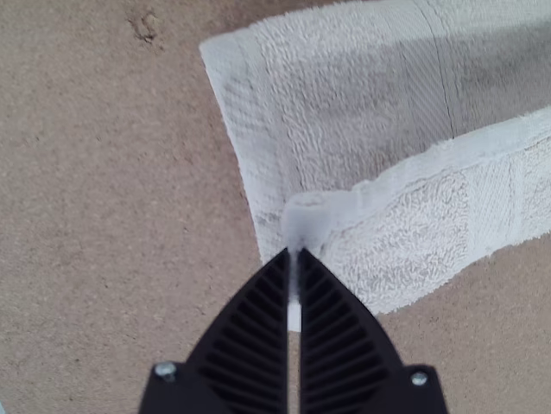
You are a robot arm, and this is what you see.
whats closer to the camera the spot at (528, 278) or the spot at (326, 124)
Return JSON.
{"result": "spot at (326, 124)"}
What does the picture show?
A black gripper is over a folded white towel lying on a brown, speckled surface.
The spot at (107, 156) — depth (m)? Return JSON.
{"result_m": 0.18}
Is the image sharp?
It is fairly soft, with some blur around the gripper tips.
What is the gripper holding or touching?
The edge of a white towel
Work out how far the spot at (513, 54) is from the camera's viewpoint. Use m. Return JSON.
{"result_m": 0.15}
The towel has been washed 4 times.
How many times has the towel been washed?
The towel has been washed 4 times.
